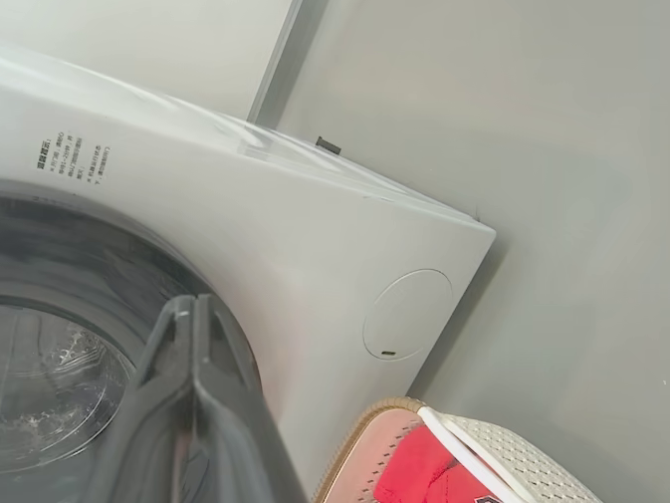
Q1. Which object lies further away from the lens, the spot at (614, 10) or the spot at (449, 151)? Answer in a sentence.
A1. Of the two, the spot at (614, 10) and the spot at (449, 151), the farther is the spot at (449, 151).

Q2. Is the spot at (338, 42) less than 200 cm away from where the picture was taken? Return a boolean.
A2. true

Q3. What is the Euclidean distance between the spot at (614, 10) and the spot at (585, 86)? Answer in a sentence.
A3. Going straight from the spot at (614, 10) to the spot at (585, 86) covers 7.6 cm.

Q4. What's the z-distance of the spot at (585, 86) from the camera? Answer in a sentence.
A4. The distance between the camera and the spot at (585, 86) comes out to 57.7 cm.

Q5. Measure how far the spot at (338, 42) and the spot at (52, 109) are from each other. Answer in a sentence.
A5. Taking depth into account, the spot at (338, 42) and the spot at (52, 109) are 78.4 cm apart.

Q6. Measure the spot at (449, 151) to the spot at (163, 145), straight line. Answer in a sentence.
A6. The direct distance between the spot at (449, 151) and the spot at (163, 145) works out to 43.1 cm.

